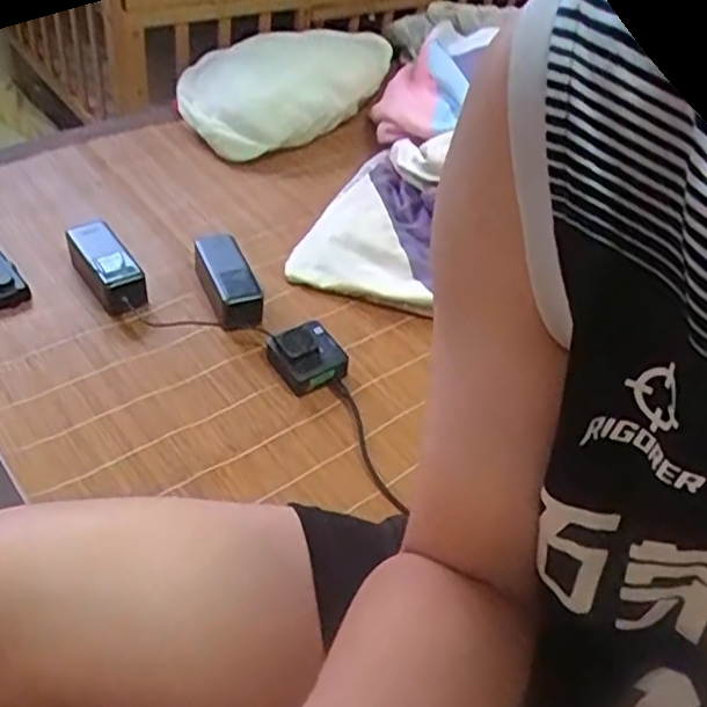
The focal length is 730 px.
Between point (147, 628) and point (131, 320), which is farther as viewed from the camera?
point (131, 320)

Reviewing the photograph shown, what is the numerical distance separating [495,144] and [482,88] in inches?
0.89

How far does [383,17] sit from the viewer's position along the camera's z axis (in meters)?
1.391

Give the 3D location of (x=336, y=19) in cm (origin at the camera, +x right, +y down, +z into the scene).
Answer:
(-3.1, -62.5, 135.8)

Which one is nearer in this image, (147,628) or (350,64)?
(147,628)

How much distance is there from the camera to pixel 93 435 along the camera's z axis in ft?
2.533

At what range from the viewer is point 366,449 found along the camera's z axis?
788 millimetres

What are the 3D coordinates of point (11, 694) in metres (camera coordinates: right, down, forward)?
(-0.191, 0.190, 0.404)

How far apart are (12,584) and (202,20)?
0.988 m

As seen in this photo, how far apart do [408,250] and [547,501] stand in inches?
27.54

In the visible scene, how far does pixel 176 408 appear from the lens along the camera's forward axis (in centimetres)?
82.6

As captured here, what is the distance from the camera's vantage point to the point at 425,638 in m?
0.311

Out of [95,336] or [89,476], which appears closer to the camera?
[89,476]

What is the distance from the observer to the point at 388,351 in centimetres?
89.6

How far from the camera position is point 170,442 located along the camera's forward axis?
76.7cm

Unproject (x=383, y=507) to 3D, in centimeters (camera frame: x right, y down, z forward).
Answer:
(3.1, 16.0, 75.7)

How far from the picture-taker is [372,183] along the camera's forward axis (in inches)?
40.75

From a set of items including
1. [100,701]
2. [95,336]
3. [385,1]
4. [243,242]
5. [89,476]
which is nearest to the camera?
[100,701]

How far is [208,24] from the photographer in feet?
3.812

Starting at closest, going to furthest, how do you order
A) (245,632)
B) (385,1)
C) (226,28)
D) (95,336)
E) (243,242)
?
1. (245,632)
2. (95,336)
3. (243,242)
4. (226,28)
5. (385,1)

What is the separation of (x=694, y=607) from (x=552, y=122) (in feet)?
0.696

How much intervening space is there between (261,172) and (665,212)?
2.751 ft

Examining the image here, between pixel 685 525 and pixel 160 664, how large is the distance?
1.054 ft
